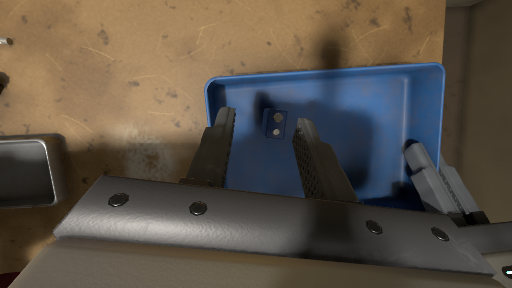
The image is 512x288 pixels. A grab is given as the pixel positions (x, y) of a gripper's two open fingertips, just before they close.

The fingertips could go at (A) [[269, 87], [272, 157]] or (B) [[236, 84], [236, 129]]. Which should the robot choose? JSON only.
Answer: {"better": "A", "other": "misses"}

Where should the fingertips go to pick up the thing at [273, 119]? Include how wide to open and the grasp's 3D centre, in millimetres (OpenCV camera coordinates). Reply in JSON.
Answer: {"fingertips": [[252, 122], [291, 124]], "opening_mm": 40, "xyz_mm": [16, -21, 218]}

